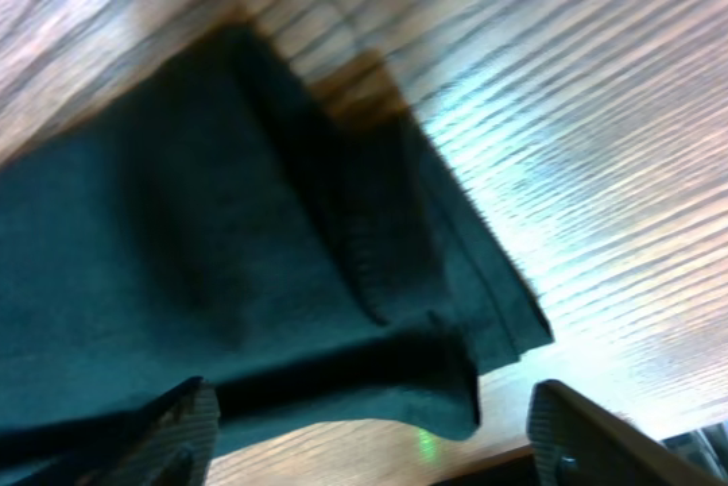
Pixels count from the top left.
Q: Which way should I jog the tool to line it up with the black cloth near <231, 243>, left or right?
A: From what I can see, left.
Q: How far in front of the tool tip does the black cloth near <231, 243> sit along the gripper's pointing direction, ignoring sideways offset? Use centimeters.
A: About 4.6 cm, forward only.
